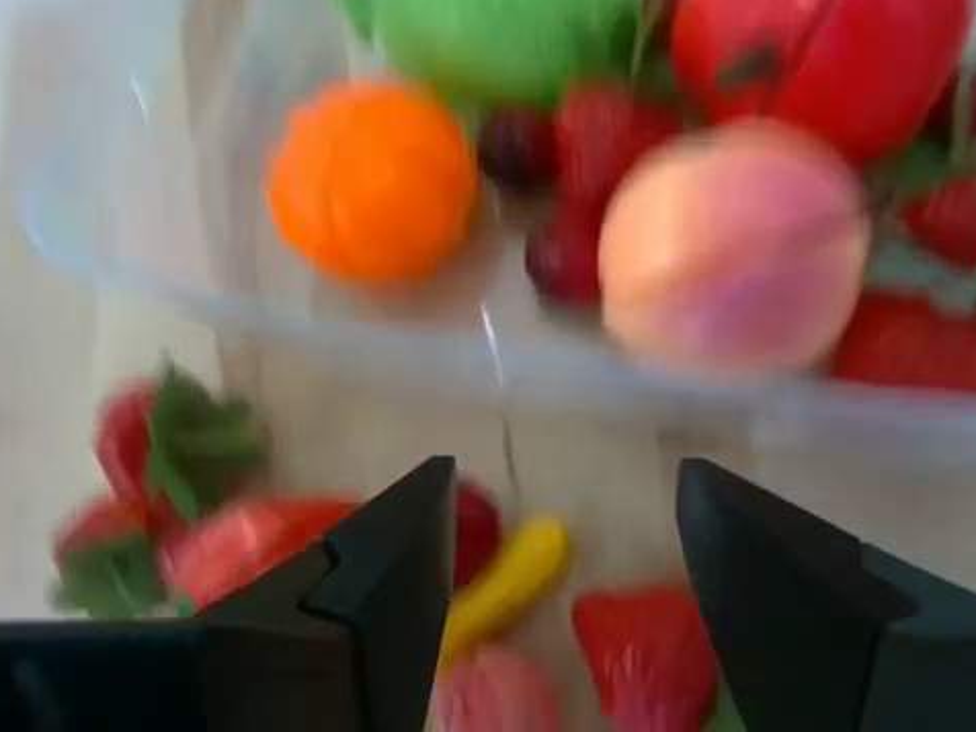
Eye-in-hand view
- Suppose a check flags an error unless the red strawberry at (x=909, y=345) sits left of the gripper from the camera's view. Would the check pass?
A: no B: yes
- A
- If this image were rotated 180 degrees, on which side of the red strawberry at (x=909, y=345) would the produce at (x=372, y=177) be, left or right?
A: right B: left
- A
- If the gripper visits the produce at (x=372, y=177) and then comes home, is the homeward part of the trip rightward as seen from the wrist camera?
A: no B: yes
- B
